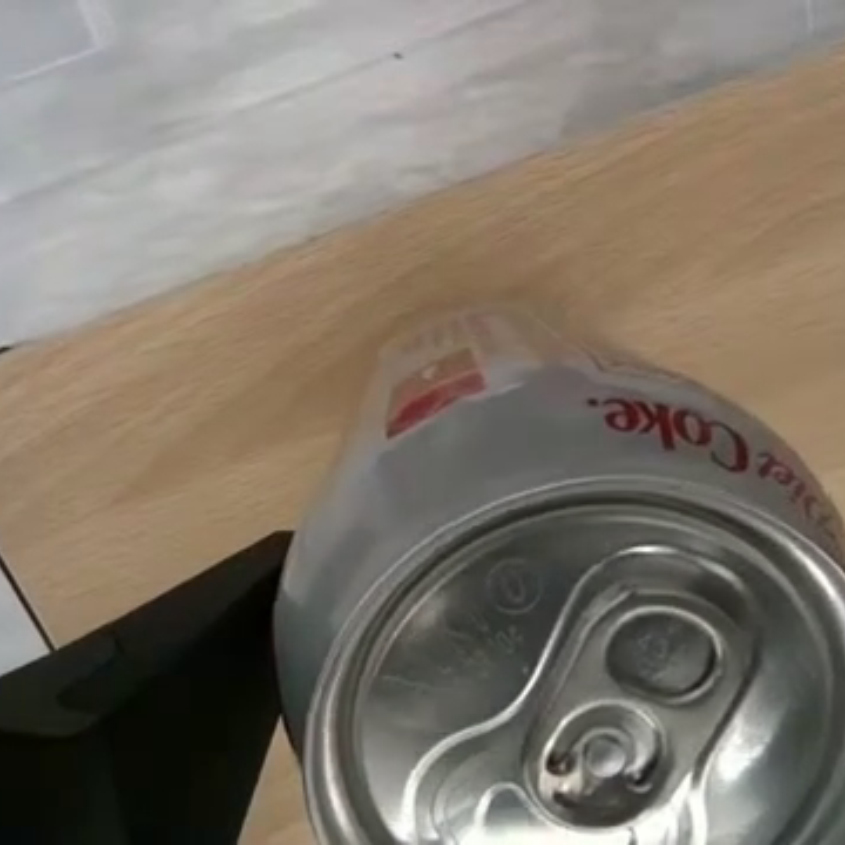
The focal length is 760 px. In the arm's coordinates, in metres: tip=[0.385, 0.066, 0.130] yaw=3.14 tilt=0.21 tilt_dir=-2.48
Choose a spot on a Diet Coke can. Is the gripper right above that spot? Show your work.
Diet Coke can: pixel (583, 634)
Where the gripper would land: (530, 563)
Error right in the image ≈ -0.003 m
Error up in the image ≈ 0.005 m, ignoring height (the point only appears below the landing spot because of the viewpoint)
Image right, in the arm's axes = (cos(yaw), sin(yaw)) = (cos(3.14), sin(3.14)) = (-1.000, 0.002)
Image up, in the arm's axes = (-sin(yaw), cos(yaw)) = (-0.002, -1.000)
Move = error right × image right + error up × image up = -0.003 × (-1.000, 0.002) + 0.005 × (-0.002, -1.000) = (0.003, -0.005) m
Goal = tip + move = (0.385, 0.066) + (0.003, -0.005) = (0.388, 0.061) m
Distance to move = √(0.003² + (-0.005)²) = 0.006 m
Lined up (within 0.02 m)? 0.006 < 0.02, so yes
